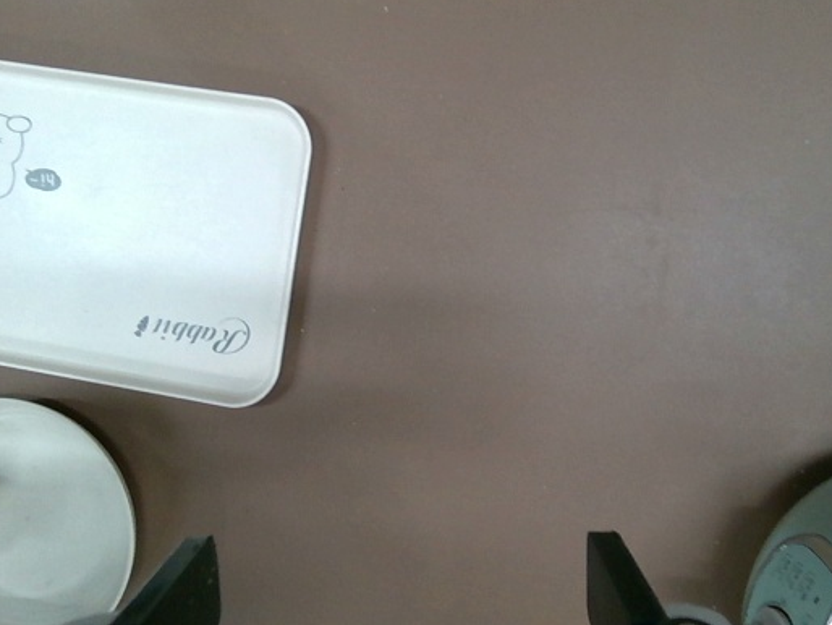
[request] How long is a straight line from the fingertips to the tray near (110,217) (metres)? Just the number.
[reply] 0.398
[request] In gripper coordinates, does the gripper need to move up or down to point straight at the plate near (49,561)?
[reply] down
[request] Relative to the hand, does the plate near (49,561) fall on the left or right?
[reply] left
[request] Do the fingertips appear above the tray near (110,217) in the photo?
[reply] Nope.
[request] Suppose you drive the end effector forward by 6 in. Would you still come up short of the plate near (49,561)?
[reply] Yep.
